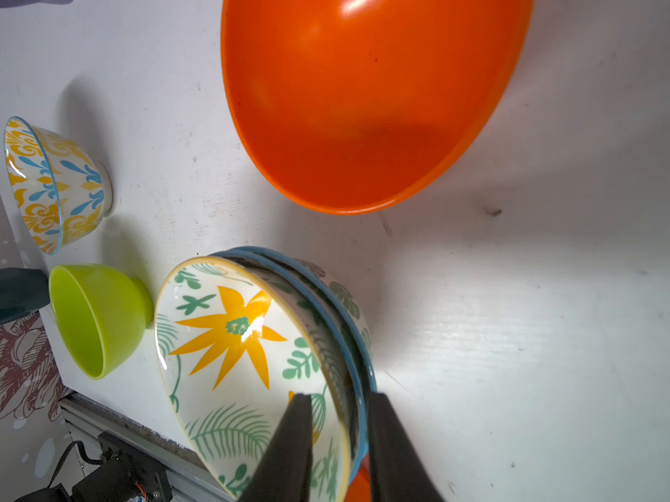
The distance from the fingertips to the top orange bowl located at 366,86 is 0.131 m.
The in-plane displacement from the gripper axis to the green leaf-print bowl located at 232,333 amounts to 0.066 m to the left and 0.034 m down.
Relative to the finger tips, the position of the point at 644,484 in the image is lower.
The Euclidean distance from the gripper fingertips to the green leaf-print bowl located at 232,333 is 0.103 m.
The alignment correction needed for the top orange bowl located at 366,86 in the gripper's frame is 0.013 m to the right and 0.092 m up.
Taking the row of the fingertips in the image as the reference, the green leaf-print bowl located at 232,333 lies above it.
